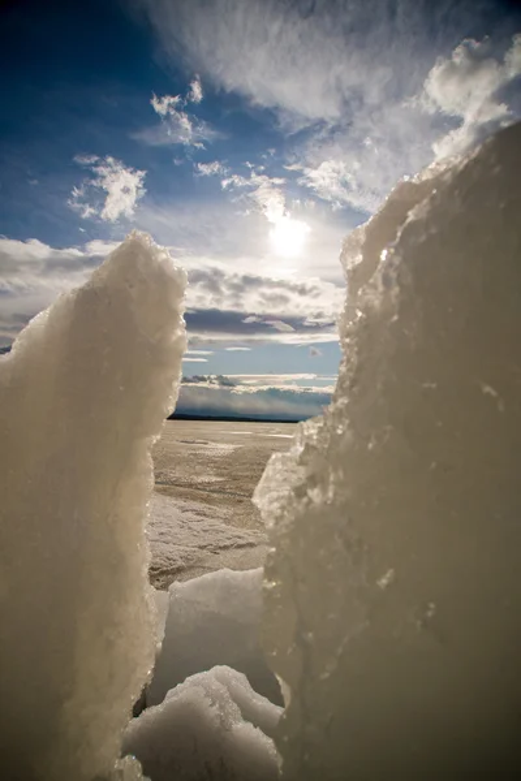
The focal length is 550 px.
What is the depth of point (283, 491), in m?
0.876
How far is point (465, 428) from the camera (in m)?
0.764
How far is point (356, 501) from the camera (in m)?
0.807
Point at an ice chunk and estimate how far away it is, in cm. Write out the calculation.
Pixel: (214, 631)
Edges: (154, 704), (258, 569)
Apparent span = √((258 - 154)² + (704 - 569)²) = 170 px
True span ≈ 40.0 cm
Depth = focal length · true span / apparent span = 550 · 40.0 / 170 = 129.4 cm
